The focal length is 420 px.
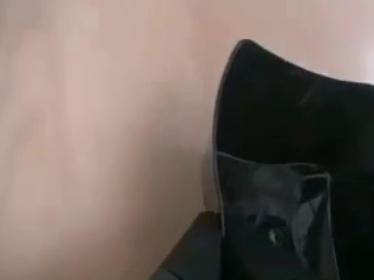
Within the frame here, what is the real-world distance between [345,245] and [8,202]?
9.9 centimetres

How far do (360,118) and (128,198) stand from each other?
0.082 metres

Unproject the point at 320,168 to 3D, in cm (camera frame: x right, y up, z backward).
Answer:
(4.3, -0.9, -13.6)

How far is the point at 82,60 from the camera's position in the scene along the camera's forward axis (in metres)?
0.121

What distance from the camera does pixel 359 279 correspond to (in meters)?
0.128

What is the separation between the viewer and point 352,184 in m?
0.137

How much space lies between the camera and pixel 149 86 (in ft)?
0.427

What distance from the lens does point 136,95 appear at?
12.7 centimetres

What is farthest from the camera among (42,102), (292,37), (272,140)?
(292,37)

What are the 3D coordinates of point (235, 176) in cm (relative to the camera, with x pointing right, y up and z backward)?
(1.4, -1.0, -11.9)

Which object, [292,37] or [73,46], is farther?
[292,37]

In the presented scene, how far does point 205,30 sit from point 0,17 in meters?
0.066

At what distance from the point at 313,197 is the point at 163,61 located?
6.3 centimetres

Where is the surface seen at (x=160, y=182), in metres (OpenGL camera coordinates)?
(-0.008, -0.013, -0.125)

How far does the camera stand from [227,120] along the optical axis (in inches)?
4.97

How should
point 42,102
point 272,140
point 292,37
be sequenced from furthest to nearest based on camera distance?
point 292,37 → point 272,140 → point 42,102

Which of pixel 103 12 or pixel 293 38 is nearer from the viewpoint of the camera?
pixel 103 12

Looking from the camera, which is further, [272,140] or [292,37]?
[292,37]

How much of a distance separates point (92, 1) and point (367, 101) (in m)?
0.094

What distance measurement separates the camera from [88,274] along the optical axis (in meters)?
0.107

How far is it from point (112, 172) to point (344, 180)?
7.4 cm

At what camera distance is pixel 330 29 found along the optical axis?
185 mm

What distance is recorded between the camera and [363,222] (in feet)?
0.438
